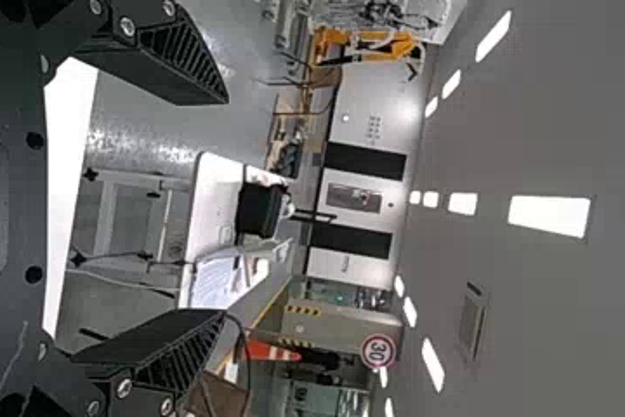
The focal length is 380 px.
<question>Would a ruler show the round sign as wider than 2 ft?</question>
<answer>nope</answer>
